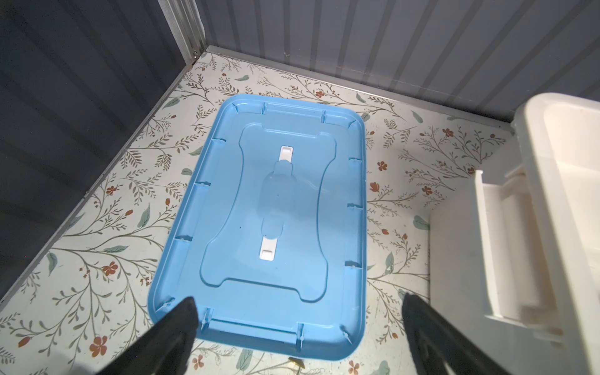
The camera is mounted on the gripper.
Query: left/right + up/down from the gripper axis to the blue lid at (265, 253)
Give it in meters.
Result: 0.041 m to the left; 0.101 m down.
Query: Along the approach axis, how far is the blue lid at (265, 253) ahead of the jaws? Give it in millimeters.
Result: 143 mm.
